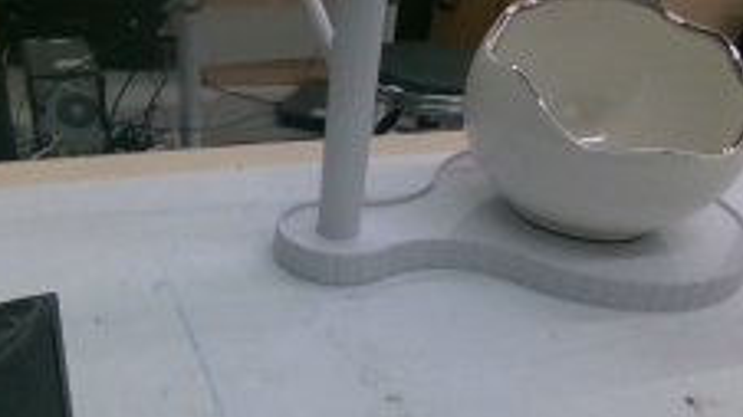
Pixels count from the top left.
[request] need width of the egg-shaped white bowl
[reply] Maybe 12.7 centimetres.
[request] Please report the distance between the lens and the egg-shaped white bowl.
[reply] Looks like 38.6 centimetres.
